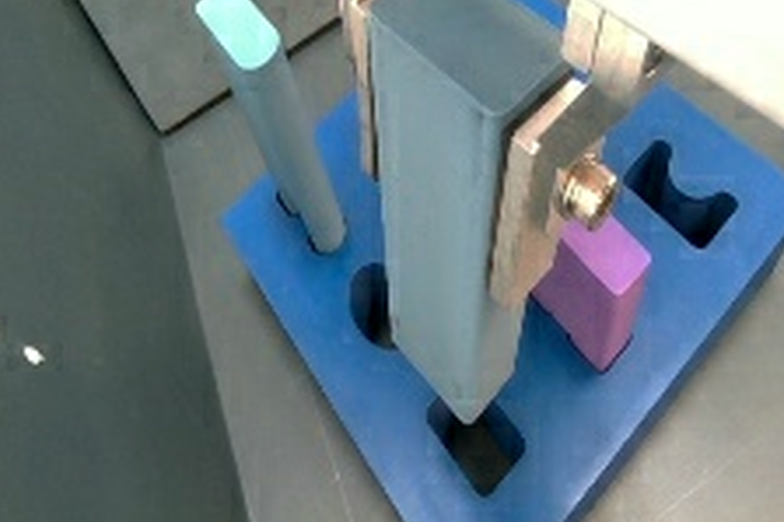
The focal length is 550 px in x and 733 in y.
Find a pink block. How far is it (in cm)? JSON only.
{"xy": [593, 289], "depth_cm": 22.5}
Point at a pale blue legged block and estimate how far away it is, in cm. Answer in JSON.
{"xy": [257, 68], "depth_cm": 22.5}
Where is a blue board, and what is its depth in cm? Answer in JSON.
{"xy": [579, 425], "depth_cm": 25.0}
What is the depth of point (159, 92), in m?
0.43
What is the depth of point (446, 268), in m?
0.15
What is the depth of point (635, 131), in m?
0.30
